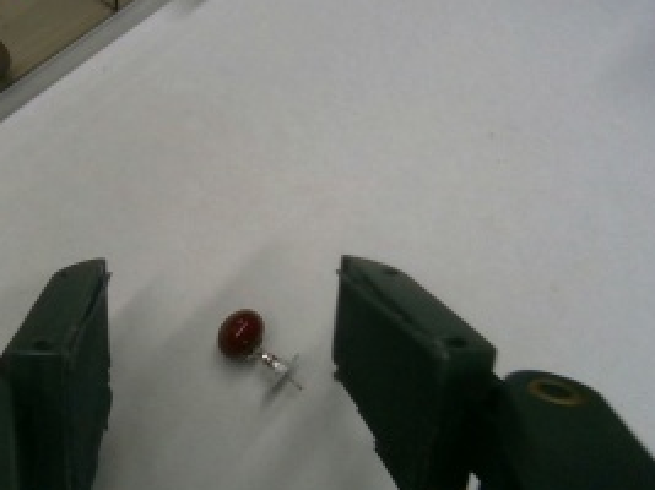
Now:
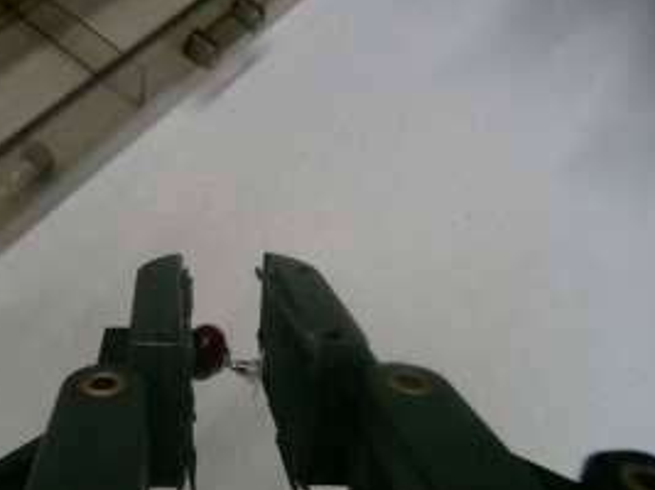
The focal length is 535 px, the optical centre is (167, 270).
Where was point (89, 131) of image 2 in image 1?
[52, 25]
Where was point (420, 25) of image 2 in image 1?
out of view
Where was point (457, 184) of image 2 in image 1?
[478, 99]
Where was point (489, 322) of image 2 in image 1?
[513, 248]
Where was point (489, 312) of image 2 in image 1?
[513, 237]
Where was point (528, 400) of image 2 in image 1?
[559, 336]
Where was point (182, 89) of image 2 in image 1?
out of view
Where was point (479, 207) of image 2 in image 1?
[503, 123]
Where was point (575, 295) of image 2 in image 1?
[616, 221]
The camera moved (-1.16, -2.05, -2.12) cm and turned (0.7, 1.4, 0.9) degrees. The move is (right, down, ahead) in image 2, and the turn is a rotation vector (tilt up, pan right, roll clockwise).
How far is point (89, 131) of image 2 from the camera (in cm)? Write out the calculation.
Same point in image 1: (52, 25)
Lens distortion: small
Without the rotation = (52, 25) rotated by (-0.7, -1.4, -0.9) degrees = (35, 33)
Parallax in y = 33 - 131 = -98 px
Pixels from centre = 33 - 270 = -237 px
Depth = (focal length * move down - pixels from centre * move ahead) / parallax = (535 * (-2.05) - (-237) * (-2.12)) / (-98) = (-1096.75 - 502.44) / (-98) = -1599.19 / (-98) = 16.3 cm
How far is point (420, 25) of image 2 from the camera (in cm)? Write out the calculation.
Same point in image 1: out of view, so can't triangulate
Depth by eye: about 21.4 cm
